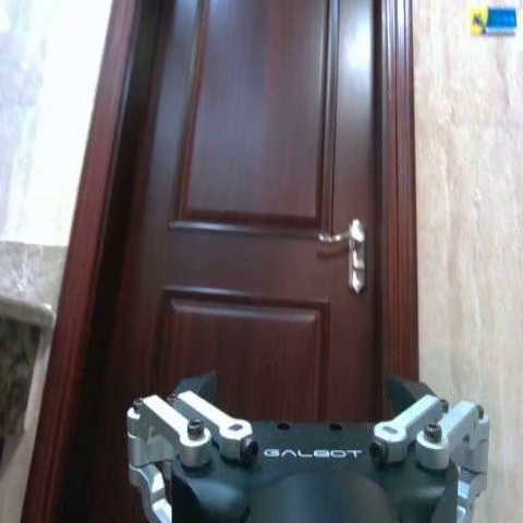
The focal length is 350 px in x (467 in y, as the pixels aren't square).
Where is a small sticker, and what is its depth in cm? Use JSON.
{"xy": [500, 24], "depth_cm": 92.7}
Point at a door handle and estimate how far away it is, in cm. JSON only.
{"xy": [355, 234], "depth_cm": 92.5}
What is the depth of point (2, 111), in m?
0.924
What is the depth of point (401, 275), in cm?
79.4
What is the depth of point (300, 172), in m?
0.980
